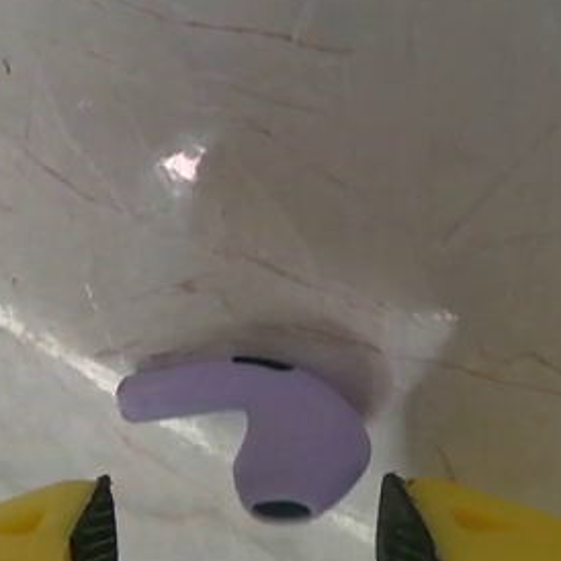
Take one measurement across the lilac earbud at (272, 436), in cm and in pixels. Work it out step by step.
Physical size ≈ 2.5 cm
Endpoints: (180, 366), (347, 492)
Apparent size = sqrt((347 - 180)^2 + (492 - 366)^2) = 209 px
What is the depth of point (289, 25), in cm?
7.8
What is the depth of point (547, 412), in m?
0.09
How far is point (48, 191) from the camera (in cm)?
9.7
